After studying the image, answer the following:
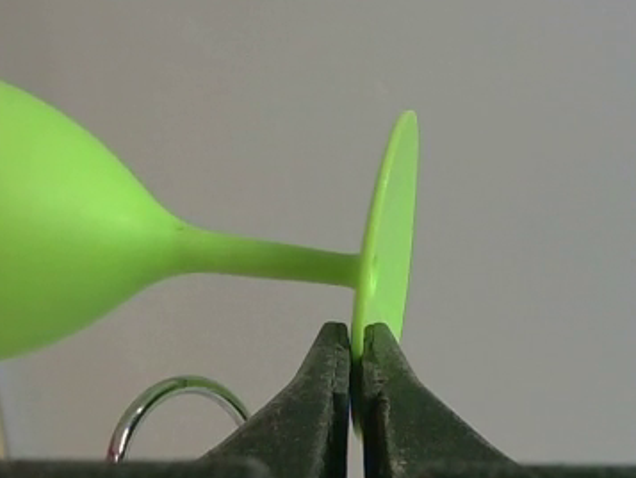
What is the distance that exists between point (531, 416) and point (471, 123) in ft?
0.58

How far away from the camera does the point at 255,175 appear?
1.454 feet

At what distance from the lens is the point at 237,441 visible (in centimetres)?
8.5

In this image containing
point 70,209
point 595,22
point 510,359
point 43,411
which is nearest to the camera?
point 70,209

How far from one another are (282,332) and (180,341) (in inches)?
2.98

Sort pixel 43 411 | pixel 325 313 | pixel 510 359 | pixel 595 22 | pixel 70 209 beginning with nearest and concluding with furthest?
pixel 70 209, pixel 595 22, pixel 510 359, pixel 325 313, pixel 43 411

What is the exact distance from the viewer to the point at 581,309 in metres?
0.39

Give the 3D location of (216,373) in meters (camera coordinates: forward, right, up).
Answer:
(0.476, -0.068, -0.091)

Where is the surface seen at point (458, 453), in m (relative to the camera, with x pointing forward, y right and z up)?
(0.078, 0.016, -0.024)

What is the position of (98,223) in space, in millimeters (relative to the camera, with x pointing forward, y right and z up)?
(160, -49, 3)

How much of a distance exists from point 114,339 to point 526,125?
313 mm

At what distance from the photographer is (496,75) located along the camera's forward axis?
385mm

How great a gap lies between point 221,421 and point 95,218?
0.35 m

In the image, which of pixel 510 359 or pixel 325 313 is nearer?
pixel 510 359

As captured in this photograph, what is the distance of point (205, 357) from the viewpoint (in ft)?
1.57

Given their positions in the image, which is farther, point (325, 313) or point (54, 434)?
point (54, 434)

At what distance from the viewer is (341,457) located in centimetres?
7.8

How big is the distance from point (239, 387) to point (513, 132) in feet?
0.80

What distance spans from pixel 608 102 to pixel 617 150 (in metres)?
0.03

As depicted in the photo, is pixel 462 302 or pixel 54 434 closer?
pixel 462 302

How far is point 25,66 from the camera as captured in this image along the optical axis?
48.4cm

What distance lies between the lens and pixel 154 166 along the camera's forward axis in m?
0.47

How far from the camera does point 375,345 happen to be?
124mm
